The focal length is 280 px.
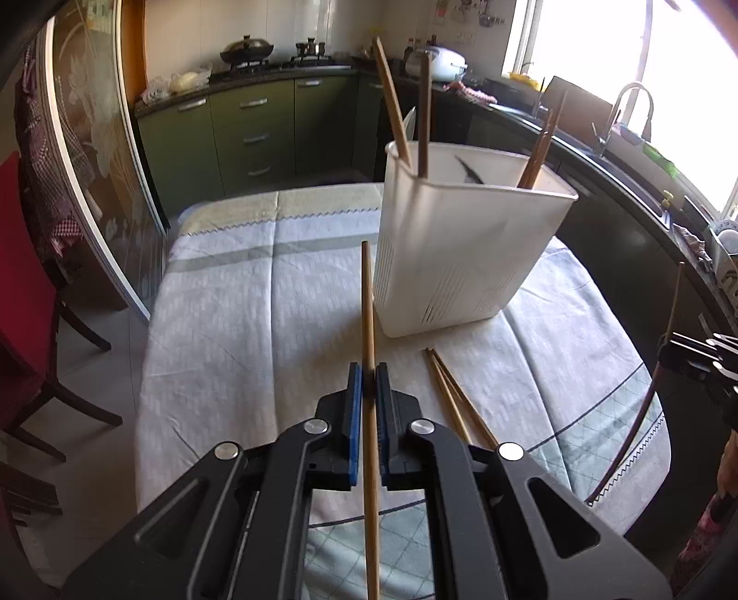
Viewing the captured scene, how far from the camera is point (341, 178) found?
177.7 centimetres

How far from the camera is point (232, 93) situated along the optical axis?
3.438 ft

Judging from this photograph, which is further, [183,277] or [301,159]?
[301,159]

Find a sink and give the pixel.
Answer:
(632, 182)

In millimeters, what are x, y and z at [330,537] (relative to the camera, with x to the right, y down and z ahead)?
(-25, 165, 148)

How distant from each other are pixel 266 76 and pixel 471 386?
5.313 ft

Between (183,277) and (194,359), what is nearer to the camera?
(194,359)

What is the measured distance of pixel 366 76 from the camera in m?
1.24

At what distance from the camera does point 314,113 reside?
1.38m

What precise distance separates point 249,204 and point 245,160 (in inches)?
52.31

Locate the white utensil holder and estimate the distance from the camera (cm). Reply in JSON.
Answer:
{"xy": [461, 259], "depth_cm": 18.6}

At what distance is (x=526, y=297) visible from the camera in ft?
1.01

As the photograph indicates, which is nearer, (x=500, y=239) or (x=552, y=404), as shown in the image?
(x=500, y=239)

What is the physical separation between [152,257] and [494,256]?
1.38m

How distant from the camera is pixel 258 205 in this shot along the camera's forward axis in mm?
377

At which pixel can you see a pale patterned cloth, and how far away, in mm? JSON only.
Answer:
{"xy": [258, 323], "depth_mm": 256}

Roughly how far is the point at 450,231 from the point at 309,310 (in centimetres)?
16.1

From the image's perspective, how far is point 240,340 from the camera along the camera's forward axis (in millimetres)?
243

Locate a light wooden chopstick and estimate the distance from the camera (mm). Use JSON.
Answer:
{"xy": [368, 305], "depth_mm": 148}

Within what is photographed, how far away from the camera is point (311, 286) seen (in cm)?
29.0

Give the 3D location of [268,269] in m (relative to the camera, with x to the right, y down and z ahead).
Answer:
(-0.109, -0.036, 0.301)
